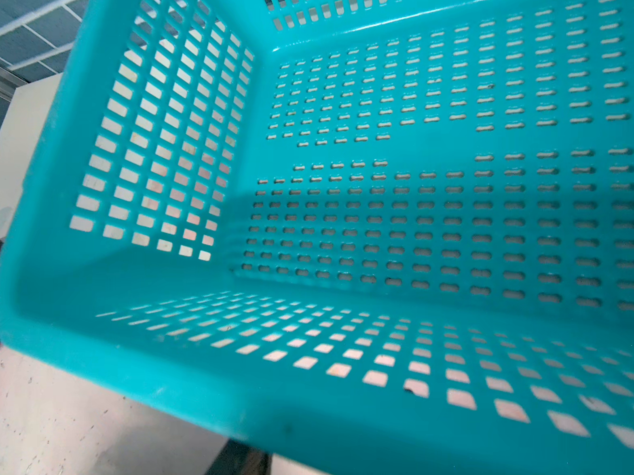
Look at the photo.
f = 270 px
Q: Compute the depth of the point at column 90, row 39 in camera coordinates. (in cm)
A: 14.7 cm.
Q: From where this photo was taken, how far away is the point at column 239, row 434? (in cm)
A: 6.3 cm.
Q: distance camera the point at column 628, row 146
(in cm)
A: 12.5 cm.
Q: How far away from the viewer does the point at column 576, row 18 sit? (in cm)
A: 14.9 cm.
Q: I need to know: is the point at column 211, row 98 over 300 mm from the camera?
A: No.
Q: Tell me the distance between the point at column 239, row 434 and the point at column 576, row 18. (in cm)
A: 24.1 cm.
